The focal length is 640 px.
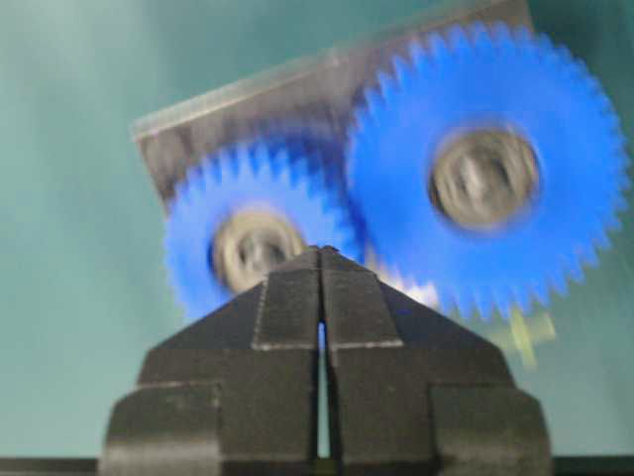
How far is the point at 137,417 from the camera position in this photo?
0.077 m

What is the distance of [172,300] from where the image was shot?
282mm

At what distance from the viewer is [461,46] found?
18.2 cm

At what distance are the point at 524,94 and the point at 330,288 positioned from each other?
0.097 m

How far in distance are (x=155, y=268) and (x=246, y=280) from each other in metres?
0.086

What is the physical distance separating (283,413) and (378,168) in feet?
0.404

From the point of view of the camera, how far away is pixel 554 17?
0.768 feet

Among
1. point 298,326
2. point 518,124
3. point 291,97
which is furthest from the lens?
point 291,97

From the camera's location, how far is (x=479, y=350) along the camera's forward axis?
0.302 ft

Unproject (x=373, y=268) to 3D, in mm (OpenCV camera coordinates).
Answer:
(19, 7, 205)

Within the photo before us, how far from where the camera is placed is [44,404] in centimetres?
30.3

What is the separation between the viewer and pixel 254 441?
7.7cm

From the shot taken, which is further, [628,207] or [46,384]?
[46,384]

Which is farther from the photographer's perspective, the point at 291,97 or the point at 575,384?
the point at 575,384

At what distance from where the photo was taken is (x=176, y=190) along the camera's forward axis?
24.2cm

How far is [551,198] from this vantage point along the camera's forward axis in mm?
192

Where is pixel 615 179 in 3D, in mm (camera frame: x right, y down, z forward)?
(89, -20, 188)

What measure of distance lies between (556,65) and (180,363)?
0.475ft

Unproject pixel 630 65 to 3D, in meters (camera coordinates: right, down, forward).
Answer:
(0.118, -0.068, 0.240)

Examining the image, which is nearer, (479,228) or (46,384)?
(479,228)

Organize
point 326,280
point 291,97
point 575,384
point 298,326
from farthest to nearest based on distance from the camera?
1. point 575,384
2. point 291,97
3. point 326,280
4. point 298,326

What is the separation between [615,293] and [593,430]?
0.065 metres

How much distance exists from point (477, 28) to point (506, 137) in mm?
53
